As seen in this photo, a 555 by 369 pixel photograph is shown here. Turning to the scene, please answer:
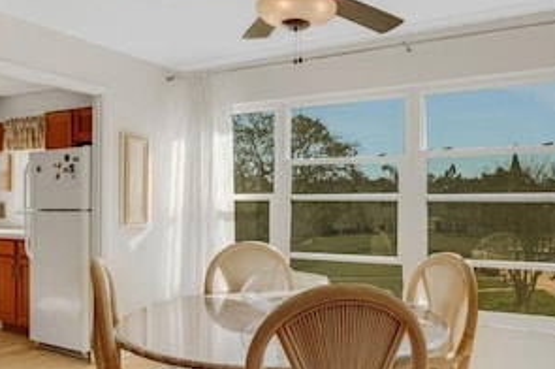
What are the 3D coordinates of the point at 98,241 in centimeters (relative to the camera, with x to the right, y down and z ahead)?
(-143, 47, 433)

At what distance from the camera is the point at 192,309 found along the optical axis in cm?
255

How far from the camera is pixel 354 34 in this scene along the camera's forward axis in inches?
155

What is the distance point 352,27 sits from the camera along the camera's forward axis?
3804mm

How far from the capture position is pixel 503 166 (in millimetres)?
3547

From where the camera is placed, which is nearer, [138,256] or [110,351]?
[110,351]

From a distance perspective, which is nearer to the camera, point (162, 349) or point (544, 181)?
point (162, 349)

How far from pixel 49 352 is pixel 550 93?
4.40 meters

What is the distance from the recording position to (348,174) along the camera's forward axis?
420cm

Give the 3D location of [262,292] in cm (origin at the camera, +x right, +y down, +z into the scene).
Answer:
(-8, 62, 300)

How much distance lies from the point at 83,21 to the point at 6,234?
103 inches

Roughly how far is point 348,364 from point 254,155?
3416 mm

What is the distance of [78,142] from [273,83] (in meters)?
1.95

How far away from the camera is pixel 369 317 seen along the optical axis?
4.46ft

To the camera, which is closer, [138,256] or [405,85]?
[405,85]

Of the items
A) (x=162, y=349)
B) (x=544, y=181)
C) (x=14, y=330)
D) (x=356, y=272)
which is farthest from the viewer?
(x=14, y=330)

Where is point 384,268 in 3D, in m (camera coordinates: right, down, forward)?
(0.82, 0.64, 3.97)

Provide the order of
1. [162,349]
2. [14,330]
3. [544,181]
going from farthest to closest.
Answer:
[14,330]
[544,181]
[162,349]

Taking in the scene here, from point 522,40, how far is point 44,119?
4.38 m

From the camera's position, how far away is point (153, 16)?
3.62 metres

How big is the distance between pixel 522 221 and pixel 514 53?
1098 mm

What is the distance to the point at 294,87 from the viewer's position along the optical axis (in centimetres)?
439

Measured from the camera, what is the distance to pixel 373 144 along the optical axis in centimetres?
411
